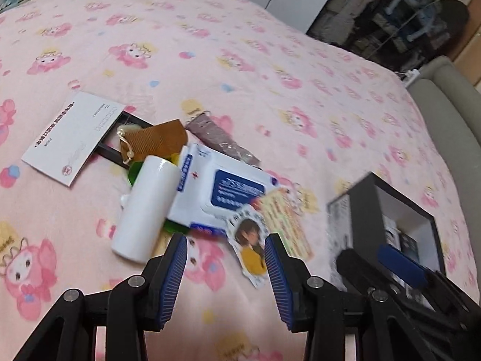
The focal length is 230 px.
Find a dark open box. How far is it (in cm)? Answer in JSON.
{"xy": [360, 213], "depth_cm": 29.6}
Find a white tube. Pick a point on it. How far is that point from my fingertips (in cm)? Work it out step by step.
Where the fingertips would meet: pixel (223, 240), depth ≈ 13.1 cm
White tube: pixel (145, 206), depth ≈ 20.2 cm
Forward = object depth - fingertip depth = 20.2 - 13.1 = 7.1 cm
Right of the fingertips ≈ -7.3 cm
Down from the fingertips ≈ -1.2 cm
Straight-line distance = √(forward² + right² + down²) = √(7.1² + (-7.3)² + (-1.2)²) = 10.3 cm
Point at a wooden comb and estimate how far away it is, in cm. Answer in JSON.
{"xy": [155, 138], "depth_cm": 27.7}
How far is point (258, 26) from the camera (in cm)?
71.3
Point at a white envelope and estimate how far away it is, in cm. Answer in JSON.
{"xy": [75, 137], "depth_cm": 23.3}
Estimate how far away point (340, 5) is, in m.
1.224
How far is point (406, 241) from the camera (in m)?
0.361
